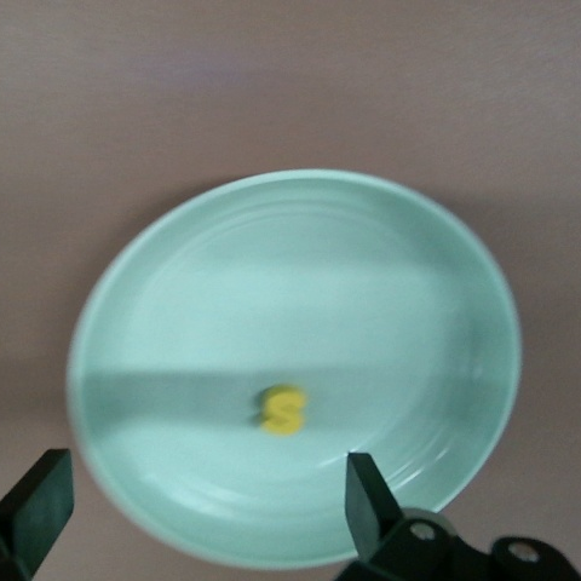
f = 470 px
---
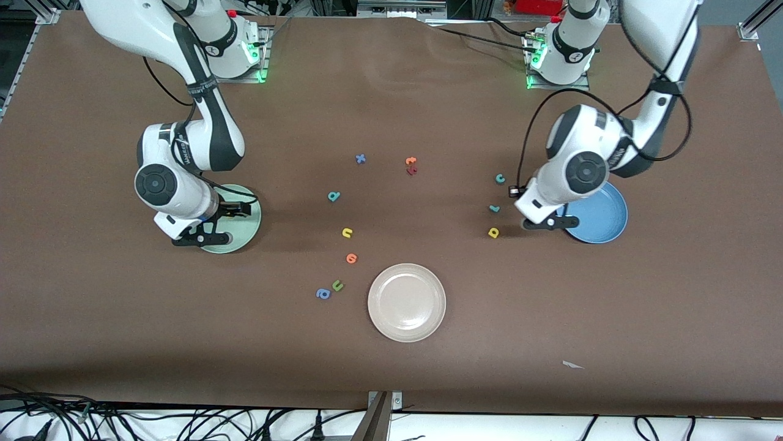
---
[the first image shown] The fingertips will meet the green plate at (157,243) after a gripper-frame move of 2.3 centimetres left, 7.6 centimetres up and 3.1 centimetres forward.
